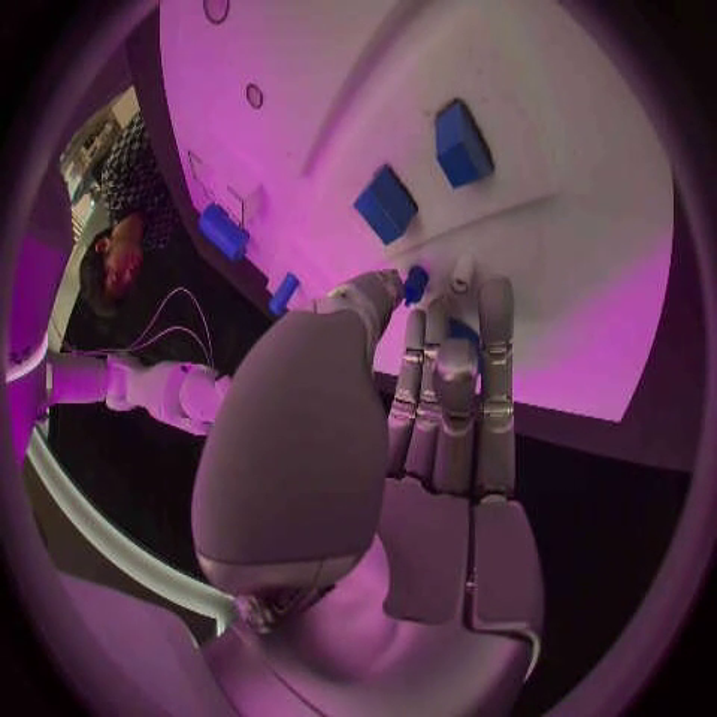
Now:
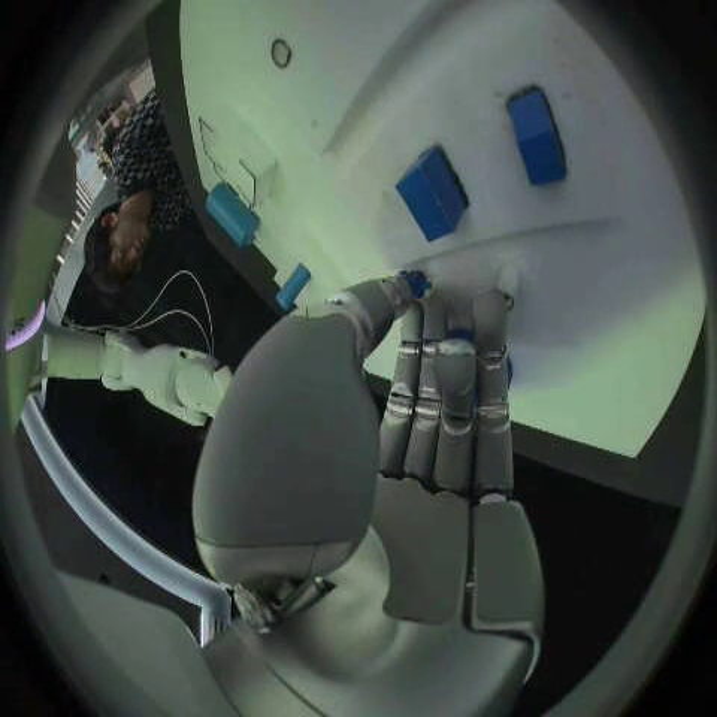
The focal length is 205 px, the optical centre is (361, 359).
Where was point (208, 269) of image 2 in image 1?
[203, 285]
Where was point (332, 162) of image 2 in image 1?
[307, 183]
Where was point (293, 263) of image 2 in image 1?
[283, 272]
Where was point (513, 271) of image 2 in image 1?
[467, 258]
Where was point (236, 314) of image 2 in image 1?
[233, 325]
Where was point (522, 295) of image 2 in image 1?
[476, 278]
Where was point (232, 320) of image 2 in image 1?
[229, 332]
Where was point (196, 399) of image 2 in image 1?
[200, 410]
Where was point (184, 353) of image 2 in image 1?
[185, 367]
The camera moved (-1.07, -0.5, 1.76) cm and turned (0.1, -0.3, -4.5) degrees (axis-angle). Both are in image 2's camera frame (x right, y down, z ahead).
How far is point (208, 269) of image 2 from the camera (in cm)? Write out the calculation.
In image 1: (203, 285)
Lens distortion: too large to triangulate
Estimated depth ≈ 54.5 cm
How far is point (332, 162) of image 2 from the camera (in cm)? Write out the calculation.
In image 1: (307, 183)
Lens distortion: too large to triangulate
Estimated depth ≈ 9.1 cm
